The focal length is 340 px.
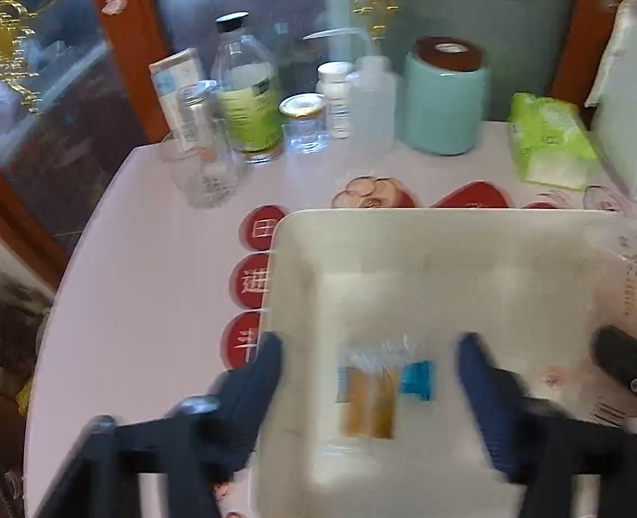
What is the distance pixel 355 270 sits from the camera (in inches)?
12.73

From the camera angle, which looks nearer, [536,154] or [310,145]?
[536,154]

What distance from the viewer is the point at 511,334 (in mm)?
274

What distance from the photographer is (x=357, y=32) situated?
39.1 cm

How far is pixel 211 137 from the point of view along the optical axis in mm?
413

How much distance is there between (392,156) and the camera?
42.5cm

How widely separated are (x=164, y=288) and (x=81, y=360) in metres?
0.14

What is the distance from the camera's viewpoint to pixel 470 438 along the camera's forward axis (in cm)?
23.1

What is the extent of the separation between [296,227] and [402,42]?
32.9 cm

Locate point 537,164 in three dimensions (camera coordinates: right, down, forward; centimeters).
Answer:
(26.7, -11.8, 35.0)

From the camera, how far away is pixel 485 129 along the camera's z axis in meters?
0.44

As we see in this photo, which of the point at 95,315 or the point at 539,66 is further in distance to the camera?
the point at 539,66

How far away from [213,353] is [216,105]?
29.0cm

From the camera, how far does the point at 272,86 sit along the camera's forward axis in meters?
0.38

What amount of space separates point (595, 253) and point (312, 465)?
333mm

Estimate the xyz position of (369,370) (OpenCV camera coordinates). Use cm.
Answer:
(4.1, 9.5, 27.9)

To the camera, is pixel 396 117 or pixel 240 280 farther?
pixel 396 117

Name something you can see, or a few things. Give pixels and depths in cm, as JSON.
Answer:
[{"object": "small snack packet", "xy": [368, 396], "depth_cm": 26.6}]
